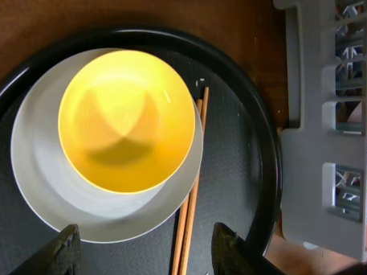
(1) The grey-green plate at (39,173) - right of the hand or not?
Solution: No
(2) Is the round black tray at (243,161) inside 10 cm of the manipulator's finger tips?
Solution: No
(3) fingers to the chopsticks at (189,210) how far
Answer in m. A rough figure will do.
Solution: 0.22 m
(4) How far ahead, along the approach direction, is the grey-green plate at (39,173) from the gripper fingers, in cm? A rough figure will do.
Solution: 13 cm
